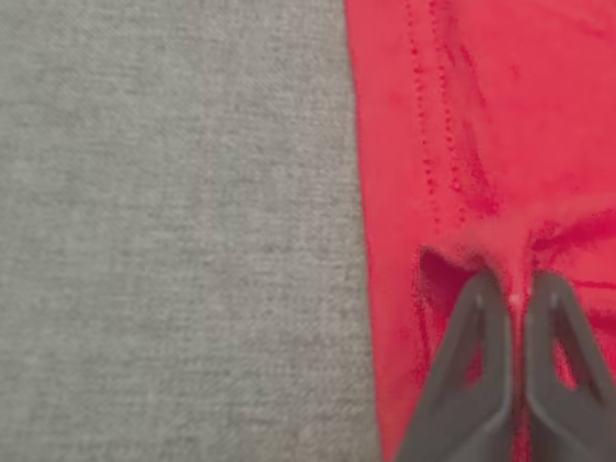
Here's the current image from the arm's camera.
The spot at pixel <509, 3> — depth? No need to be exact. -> 6 inches or so.
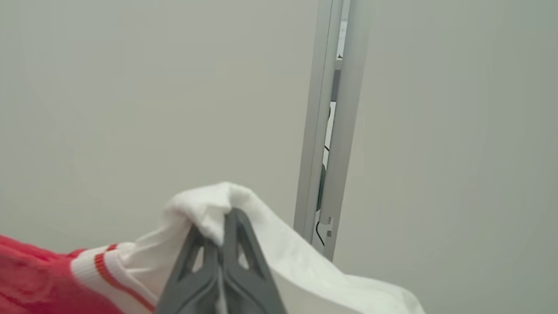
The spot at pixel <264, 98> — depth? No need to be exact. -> 25 inches or so.
